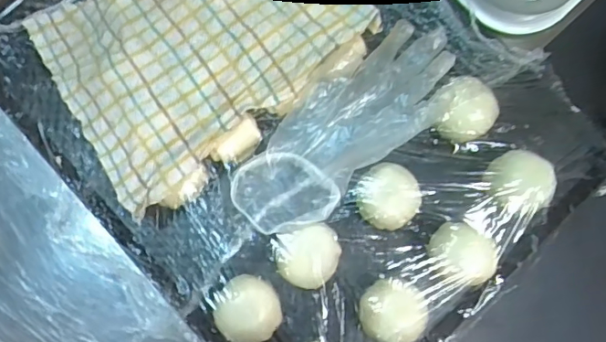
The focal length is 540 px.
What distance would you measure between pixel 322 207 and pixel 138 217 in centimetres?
14.6

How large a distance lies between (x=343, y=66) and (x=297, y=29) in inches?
2.13

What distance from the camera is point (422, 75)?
1.393 ft

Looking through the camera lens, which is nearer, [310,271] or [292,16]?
[310,271]

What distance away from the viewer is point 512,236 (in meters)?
0.405

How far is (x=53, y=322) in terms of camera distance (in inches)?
17.25

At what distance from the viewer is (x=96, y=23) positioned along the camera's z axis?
1.512 ft

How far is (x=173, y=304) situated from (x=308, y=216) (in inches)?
4.91

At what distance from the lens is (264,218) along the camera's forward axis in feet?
1.335

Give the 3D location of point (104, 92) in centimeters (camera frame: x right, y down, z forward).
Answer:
(-15.9, -6.2, 43.4)

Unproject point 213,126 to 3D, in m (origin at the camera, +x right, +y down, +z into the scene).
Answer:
(-0.070, -0.035, 0.422)

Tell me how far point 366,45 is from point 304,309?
21.9cm

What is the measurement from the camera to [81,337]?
0.436 meters

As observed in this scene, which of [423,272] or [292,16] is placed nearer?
[423,272]

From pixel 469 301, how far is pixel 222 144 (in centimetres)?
22.6

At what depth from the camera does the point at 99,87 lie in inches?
17.11

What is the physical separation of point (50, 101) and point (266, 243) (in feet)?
0.732

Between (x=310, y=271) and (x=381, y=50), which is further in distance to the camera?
(x=381, y=50)

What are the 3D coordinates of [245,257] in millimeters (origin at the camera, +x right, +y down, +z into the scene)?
(-43, 64, 403)

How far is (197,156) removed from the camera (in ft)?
1.367

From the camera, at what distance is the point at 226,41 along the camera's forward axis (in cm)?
44.1
